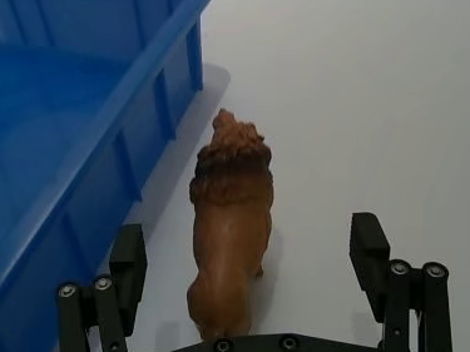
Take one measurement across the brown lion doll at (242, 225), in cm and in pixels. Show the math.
Actual size ≈ 3.1 cm
Edges: (193, 224), (271, 226)
Size in the image = √((271 - 193)² + (226 - 224)²) = 78 px
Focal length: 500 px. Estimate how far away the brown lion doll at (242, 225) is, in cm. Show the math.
Depth = focal length × actual size / size in the image = 500 × 3.1 / 78 = 19.9 cm
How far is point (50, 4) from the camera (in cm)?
33.1
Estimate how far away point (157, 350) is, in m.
0.204
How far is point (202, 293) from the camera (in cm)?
16.9
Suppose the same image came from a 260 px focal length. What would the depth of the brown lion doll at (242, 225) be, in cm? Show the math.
Depth = focal length × actual size / size in the image = 260 × 3.1 / 78 = 10.3 cm
